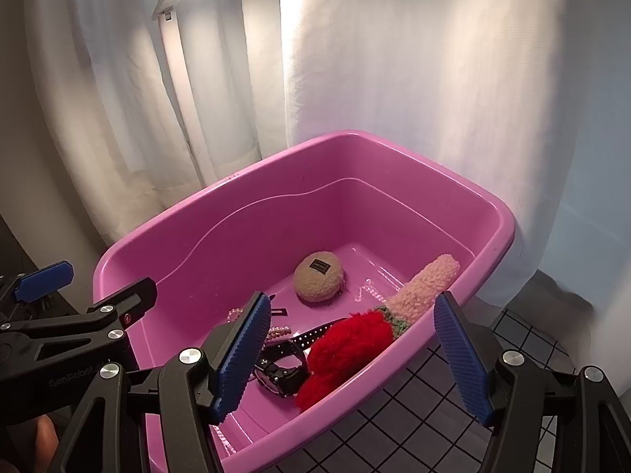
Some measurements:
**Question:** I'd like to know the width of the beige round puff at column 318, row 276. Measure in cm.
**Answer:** 7.1 centimeters

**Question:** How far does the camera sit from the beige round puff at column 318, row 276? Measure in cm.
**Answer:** 37.8 centimeters

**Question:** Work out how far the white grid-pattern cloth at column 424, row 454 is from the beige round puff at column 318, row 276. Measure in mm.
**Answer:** 257 millimeters

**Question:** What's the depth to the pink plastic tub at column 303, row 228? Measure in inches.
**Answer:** 15.5 inches

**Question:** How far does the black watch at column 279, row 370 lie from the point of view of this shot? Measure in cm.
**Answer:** 27.5 centimeters

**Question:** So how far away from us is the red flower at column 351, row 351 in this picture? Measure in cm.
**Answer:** 15.7 centimeters

